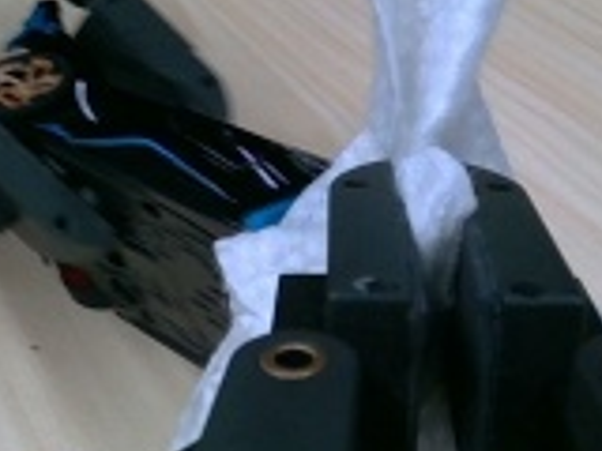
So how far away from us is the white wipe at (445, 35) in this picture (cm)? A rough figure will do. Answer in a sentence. In this image, the depth of the white wipe at (445, 35) is roughly 12 cm.
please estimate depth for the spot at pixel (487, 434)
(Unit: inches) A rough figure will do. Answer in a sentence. Looking through the camera, the spot at pixel (487, 434) is about 3 in away.
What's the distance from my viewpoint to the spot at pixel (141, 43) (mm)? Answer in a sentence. From where the picture was taken, the spot at pixel (141, 43) is about 178 mm away.
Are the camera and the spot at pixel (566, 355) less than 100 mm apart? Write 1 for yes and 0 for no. 1
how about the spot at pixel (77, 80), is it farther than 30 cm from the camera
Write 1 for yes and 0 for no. 0
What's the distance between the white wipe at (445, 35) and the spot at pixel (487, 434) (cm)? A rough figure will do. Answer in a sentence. In the real scene, the white wipe at (445, 35) and the spot at pixel (487, 434) are separated by 6 cm, point to point.
